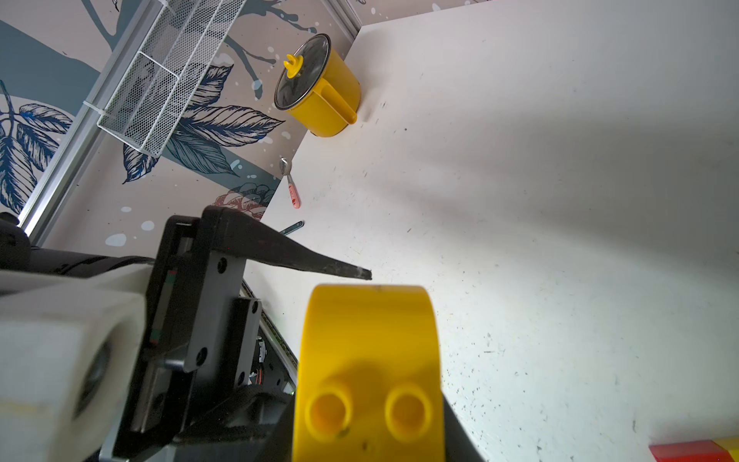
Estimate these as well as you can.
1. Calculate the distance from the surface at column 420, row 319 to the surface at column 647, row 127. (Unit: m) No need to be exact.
My estimate is 0.38 meters.
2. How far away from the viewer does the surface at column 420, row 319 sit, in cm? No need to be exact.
Close to 7 centimeters.
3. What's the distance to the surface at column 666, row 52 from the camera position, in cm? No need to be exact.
The surface at column 666, row 52 sits about 29 centimeters away.
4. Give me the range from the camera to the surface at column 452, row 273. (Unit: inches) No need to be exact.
Around 14 inches.
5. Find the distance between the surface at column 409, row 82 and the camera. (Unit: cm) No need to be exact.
The camera is 52 centimeters from the surface at column 409, row 82.
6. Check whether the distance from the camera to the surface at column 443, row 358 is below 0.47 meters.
yes
